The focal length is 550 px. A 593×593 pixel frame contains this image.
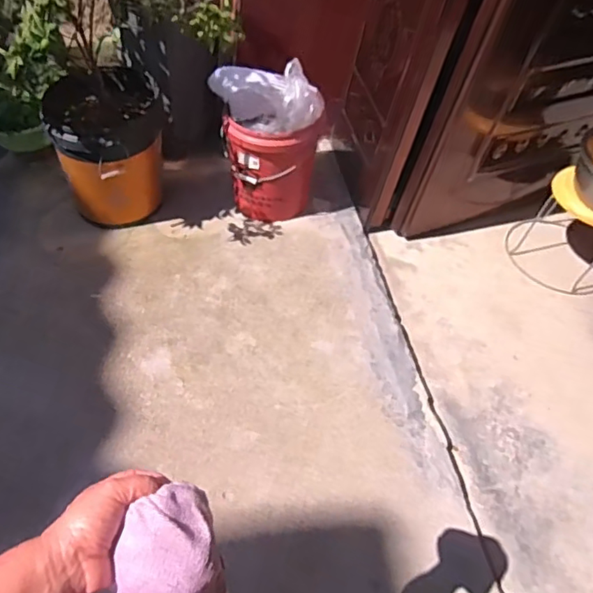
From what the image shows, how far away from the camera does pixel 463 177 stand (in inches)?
74.81

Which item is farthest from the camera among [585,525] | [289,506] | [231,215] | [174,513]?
[231,215]

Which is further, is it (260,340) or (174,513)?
(260,340)

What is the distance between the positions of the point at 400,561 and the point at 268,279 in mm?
859

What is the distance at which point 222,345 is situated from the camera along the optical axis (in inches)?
63.11

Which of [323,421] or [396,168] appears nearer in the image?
[323,421]

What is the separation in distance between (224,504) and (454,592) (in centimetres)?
53.7

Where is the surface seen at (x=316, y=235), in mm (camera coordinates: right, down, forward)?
(58, -206, 1900)

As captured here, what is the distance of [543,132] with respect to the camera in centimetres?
188.8

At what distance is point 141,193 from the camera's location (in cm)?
177.4

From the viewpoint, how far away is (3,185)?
6.211 ft

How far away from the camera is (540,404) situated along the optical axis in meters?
1.706

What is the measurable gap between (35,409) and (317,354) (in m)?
0.806

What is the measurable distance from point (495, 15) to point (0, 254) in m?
1.560

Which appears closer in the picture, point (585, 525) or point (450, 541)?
point (450, 541)

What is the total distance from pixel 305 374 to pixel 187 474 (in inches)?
16.96

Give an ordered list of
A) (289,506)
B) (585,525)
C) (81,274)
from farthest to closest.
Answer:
(81,274)
(585,525)
(289,506)

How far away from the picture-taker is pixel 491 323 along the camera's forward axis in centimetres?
188.1

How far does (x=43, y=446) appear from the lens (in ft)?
4.536

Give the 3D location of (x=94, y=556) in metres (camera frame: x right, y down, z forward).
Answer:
(-0.152, 0.195, 0.397)

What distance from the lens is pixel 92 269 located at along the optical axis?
170.1cm

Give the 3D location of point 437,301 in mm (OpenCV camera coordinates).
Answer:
(435, 15, 1856)

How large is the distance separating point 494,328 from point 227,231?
3.005 feet
